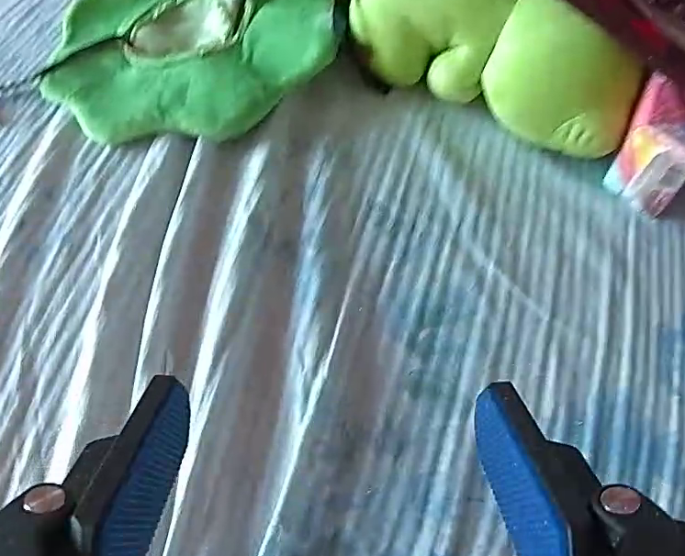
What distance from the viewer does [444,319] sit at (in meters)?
0.27

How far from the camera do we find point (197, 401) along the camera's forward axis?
24.2cm

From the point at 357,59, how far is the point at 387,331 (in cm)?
18.2

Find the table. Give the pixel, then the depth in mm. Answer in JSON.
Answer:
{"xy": [238, 339], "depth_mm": 259}

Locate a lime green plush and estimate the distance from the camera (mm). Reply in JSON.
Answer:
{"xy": [499, 41], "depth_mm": 276}

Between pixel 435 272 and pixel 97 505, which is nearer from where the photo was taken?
pixel 97 505

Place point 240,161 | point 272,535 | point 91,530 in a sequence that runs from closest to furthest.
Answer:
point 91,530
point 272,535
point 240,161

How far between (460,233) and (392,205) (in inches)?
1.56

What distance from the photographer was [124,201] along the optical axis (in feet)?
0.98

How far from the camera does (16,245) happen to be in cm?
27.9

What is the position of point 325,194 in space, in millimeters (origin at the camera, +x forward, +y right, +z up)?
(303, -9, 45)

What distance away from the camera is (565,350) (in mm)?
257

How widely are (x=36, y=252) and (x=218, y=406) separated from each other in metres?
0.14

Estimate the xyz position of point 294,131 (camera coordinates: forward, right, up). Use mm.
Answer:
(324, -28, 86)

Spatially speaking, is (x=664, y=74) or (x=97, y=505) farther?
(x=664, y=74)

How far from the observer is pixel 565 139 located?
285mm

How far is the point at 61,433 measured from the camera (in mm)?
230

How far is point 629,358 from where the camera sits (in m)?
0.26
